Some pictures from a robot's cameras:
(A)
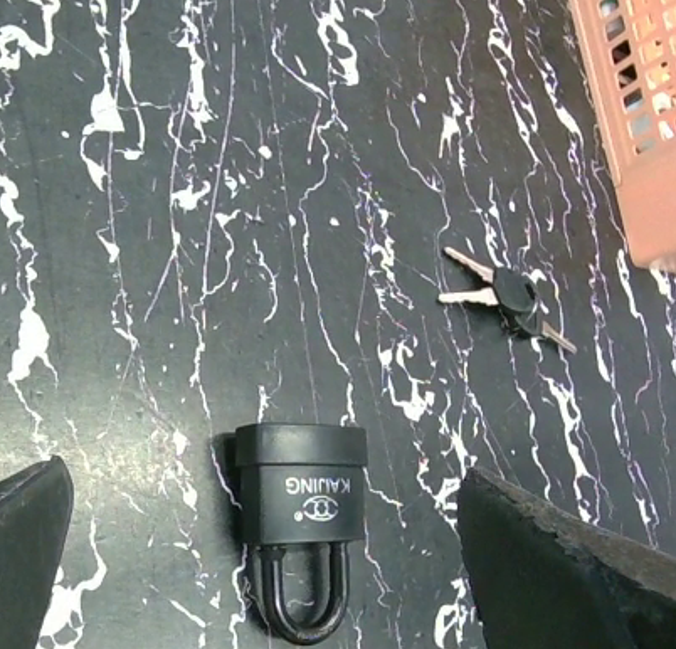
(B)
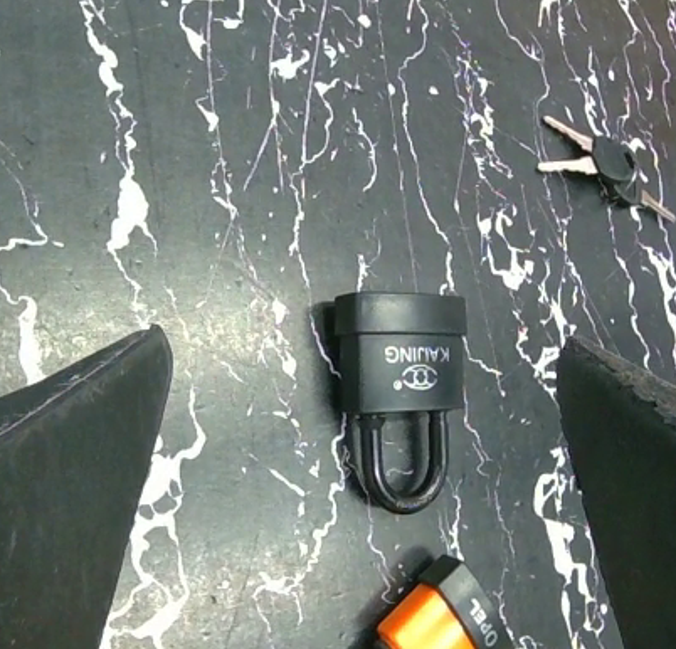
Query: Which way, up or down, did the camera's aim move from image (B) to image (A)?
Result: up
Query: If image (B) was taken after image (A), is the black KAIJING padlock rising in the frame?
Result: yes
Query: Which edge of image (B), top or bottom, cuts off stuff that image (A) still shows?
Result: top
